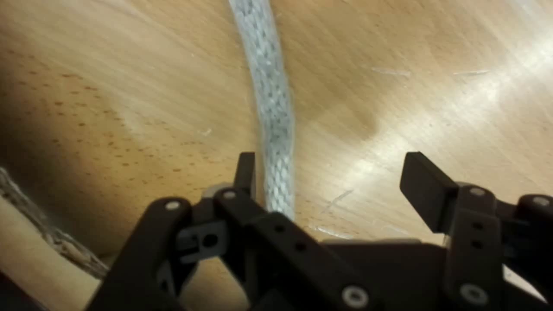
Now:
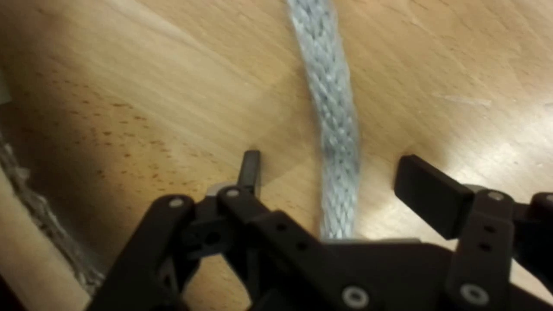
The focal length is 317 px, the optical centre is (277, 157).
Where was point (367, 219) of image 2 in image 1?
[308, 176]
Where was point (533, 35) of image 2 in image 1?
[444, 14]
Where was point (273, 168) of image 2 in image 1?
[222, 134]
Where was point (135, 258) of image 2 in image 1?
on the gripper
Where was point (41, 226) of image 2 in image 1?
[4, 194]
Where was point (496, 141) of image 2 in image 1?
[414, 106]
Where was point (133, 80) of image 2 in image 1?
[80, 51]
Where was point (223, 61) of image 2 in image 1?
[168, 33]
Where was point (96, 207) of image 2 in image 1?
[55, 174]
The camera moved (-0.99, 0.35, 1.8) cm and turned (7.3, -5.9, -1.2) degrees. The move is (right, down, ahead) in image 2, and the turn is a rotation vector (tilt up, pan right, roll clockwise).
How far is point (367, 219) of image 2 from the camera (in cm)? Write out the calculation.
Same point in image 1: (308, 176)
Lens distortion: small
With the camera's turn undone = (308, 176) rotated by (-7.3, 5.9, 1.2) degrees = (341, 219)
Parallax in x = 341 - 367 = -26 px
Pixels from centre = 341 - 277 = 64 px
Depth = (focal length * move right - pixels from centre * move ahead) / parallax = (317 * (-0.99) - 64 * 1.8) / (-26) = (-313.83 - 115.2) / (-26) = -429.03 / (-26) = 16.5 cm
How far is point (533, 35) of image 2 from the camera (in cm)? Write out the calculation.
Same point in image 1: (444, 14)
Lens distortion: small
With the camera's turn undone = (444, 14) rotated by (-7.3, 5.9, 1.2) degrees = (481, 57)
Parallax in x = 481 - 533 = -52 px
Pixels from centre = 481 - 277 = 204 px
Depth = (focal length * move right - pixels from centre * move ahead) / parallax = (317 * (-0.99) - 204 * 1.8) / (-52) = (-313.83 - 367.2) / (-52) = -681.03 / (-52) = 13.1 cm
